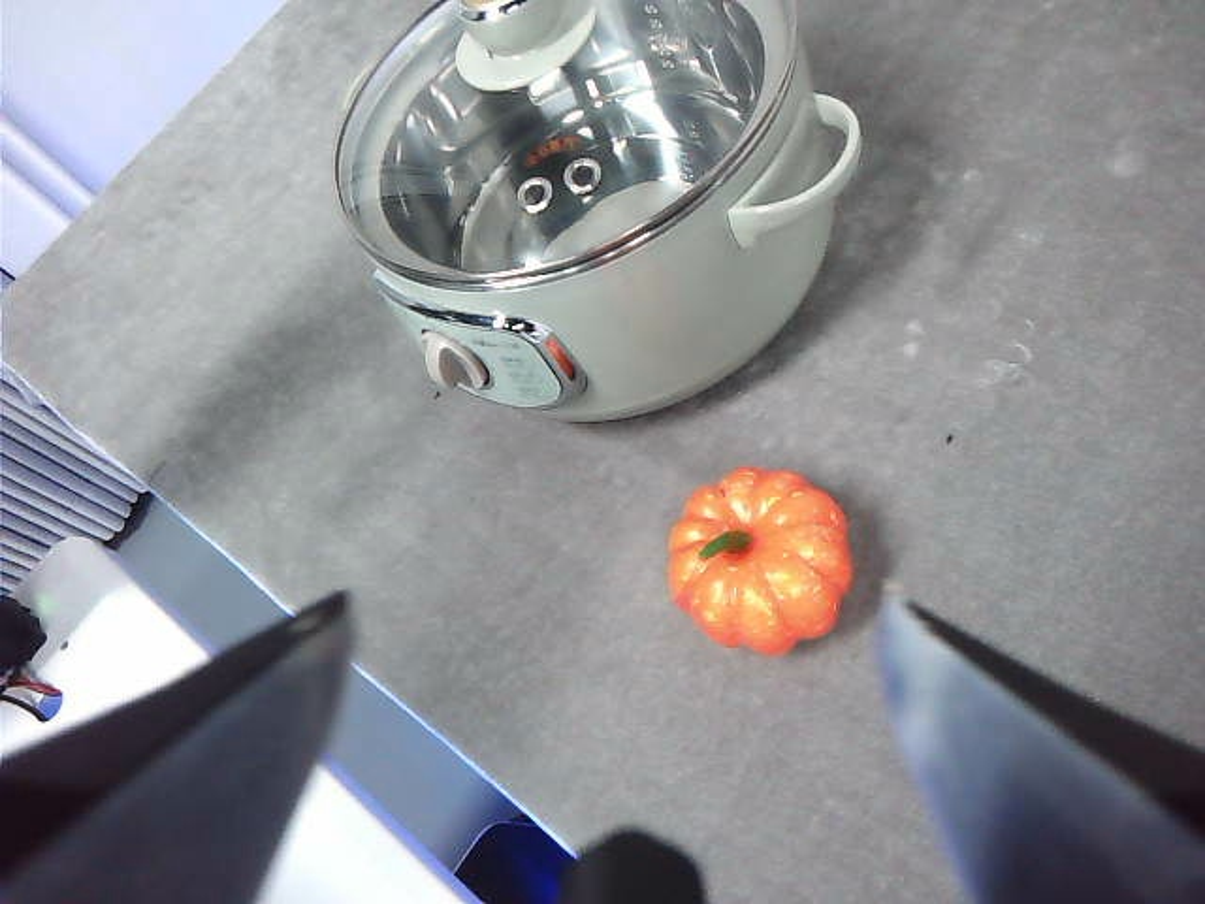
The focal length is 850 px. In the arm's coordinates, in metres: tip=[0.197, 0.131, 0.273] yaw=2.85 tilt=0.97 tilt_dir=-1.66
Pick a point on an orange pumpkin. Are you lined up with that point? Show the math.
Orange pumpkin: pixel (759, 541)
Going straight down, the gripper lands at: (790, 853)
Gap right in the image ~ 0.005 m, after correcting for the viewing angle (in raw pixels, the point is left of the landing spot)
Gap up in the image ~ 0.113 m
Image right, in the arm's axes = (cos(yaw), sin(yaw)) = (cos(2.85), sin(2.85)) = (-0.958, 0.287)
Image up, in the arm's axes = (-sin(yaw), cos(yaw)) = (-0.287, -0.958)
Move = gap right * image right + gap up * image up = 0.005 * (-0.958, 0.287) + 0.113 * (-0.287, -0.958) = (-0.037, -0.107) m
New position = tip + move = (0.197, 0.131) + (-0.037, -0.107) = (0.160, 0.024) m
Length of the move = sqrt((-0.037)**2 + (-0.107)**2) = 0.113 m
Lined up (within 0.02 m)? 0.113 >= 0.02, so no
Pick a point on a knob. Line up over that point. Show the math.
Knob: pixel (454, 366)
Going straight down, the gripper lands at: (790, 853)
Gap right in the image ~ -0.133 m
Gap up in the image ~ 0.211 m
Image right, in the arm's axes = (cos(yaw), sin(yaw)) = (cos(2.85), sin(2.85)) = (-0.958, 0.287)
Image up, in the arm's axes = (-sin(yaw), cos(yaw)) = (-0.287, -0.958)
Move = gap right * image right + gap up * image up = -0.133 * (-0.958, 0.287) + 0.211 * (-0.287, -0.958) = (0.067, -0.240) m
New position = tip + move = (0.197, 0.131) + (0.067, -0.240) = (0.264, -0.109) m
Length of the move = sqrt(0.067**2 + (-0.240)**2) = 0.249 m
Lined up before moving (within 0.02 m)? 0.249 >= 0.02, so no
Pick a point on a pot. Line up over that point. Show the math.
Pot: pixel (592, 187)
Going straight down, the gripper lands at: (790, 853)
Gap right in the image ~ -0.082 m
Gap up in the image ~ 0.381 m
Image right, in the arm's axes = (cos(yaw), sin(yaw)) = (cos(2.85), sin(2.85)) = (-0.958, 0.287)
Image up, in the arm's axes = (-sin(yaw), cos(yaw)) = (-0.287, -0.958)
Move = gap right * image right + gap up * image up = -0.082 * (-0.958, 0.287) + 0.381 * (-0.287, -0.958) = (-0.031, -0.389) m
New position = tip + move = (0.197, 0.131) + (-0.031, -0.389) = (0.166, -0.258) m
Length of the move = sqrt((-0.031)**2 + (-0.389)**2) = 0.390 m
Lined up before moving (within 0.02 m)? 0.390 >= 0.02, so no
